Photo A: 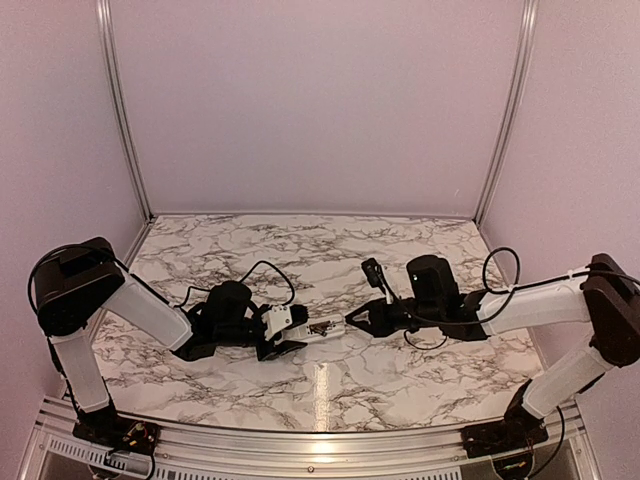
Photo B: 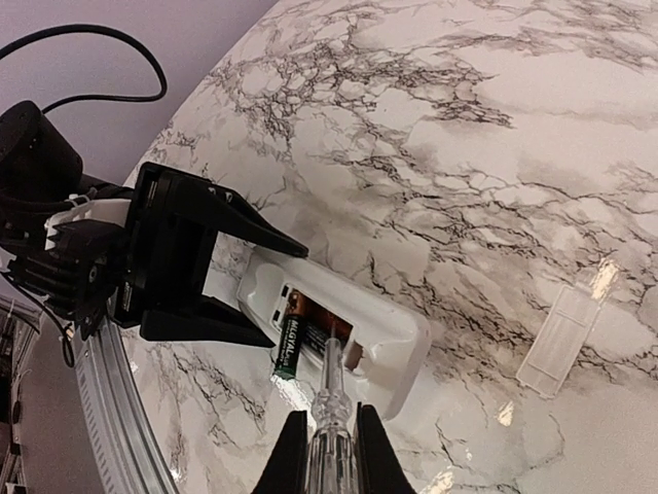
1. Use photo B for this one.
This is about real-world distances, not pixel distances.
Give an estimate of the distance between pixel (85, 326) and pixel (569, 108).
59.4 centimeters
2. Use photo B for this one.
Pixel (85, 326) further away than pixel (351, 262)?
yes
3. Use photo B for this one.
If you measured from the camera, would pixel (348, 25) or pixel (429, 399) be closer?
pixel (429, 399)
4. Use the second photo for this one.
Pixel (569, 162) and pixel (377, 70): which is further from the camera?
pixel (377, 70)
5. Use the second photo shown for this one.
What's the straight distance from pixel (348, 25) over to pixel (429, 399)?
41.5 centimeters
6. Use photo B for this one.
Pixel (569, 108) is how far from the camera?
18.9 centimeters
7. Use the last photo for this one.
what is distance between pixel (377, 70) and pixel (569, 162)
20.3 centimeters
